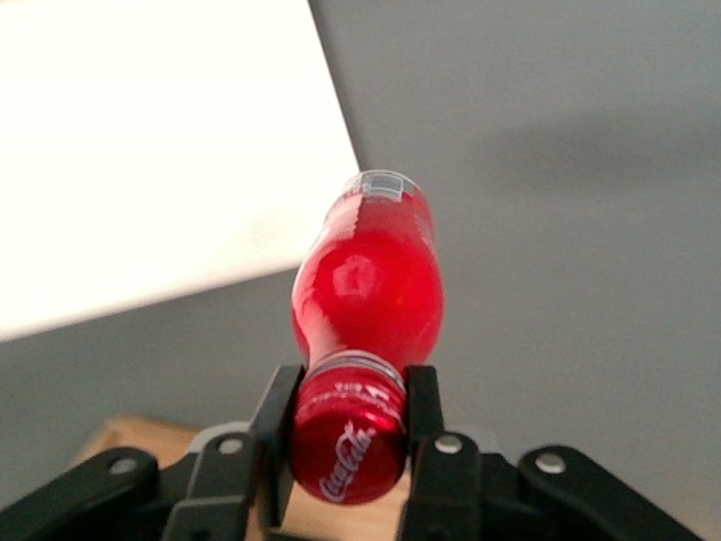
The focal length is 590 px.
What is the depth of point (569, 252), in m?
0.497
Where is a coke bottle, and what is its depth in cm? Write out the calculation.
Location: (368, 280)
Edge pixels: (296, 336), (435, 338)
Size in the image = √((435 - 296)² + (338 - 336)²) = 139 px
Physical size ≈ 4.4 cm
Distance = focal length · physical size / size in the image = 590 · 4.4 / 139 = 18.7 cm
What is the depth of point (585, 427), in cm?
55.5
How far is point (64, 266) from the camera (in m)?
0.500
